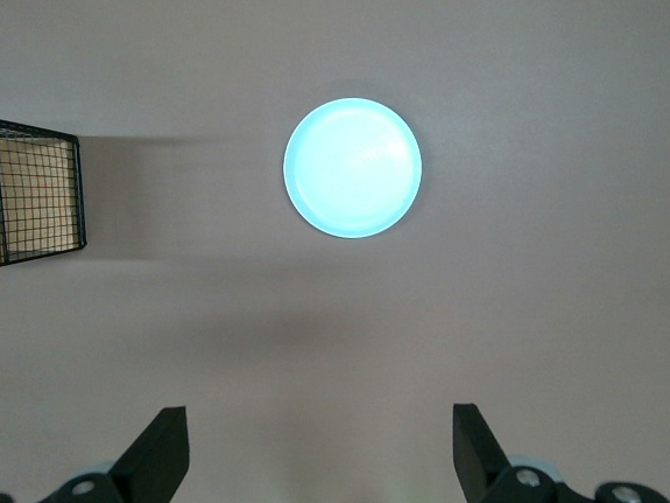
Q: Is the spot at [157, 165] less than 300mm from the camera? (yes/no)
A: No.
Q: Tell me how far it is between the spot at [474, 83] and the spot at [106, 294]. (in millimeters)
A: 599mm.
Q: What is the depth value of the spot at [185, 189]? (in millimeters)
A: 638mm.
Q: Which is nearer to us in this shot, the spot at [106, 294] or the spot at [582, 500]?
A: The spot at [582, 500].
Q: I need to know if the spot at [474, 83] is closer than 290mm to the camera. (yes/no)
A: No.
